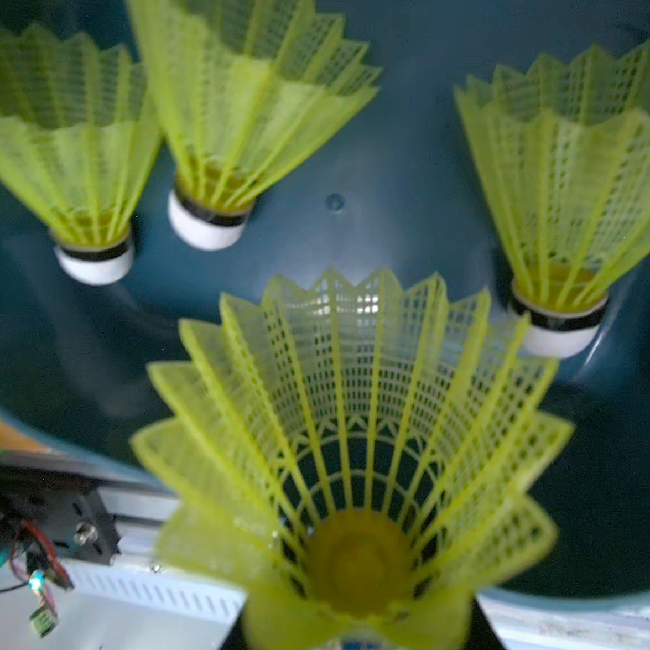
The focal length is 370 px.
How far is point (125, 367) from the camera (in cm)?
15.8
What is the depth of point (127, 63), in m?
0.129
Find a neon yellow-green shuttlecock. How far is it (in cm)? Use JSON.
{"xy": [256, 70], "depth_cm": 8.0}
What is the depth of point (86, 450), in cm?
12.9
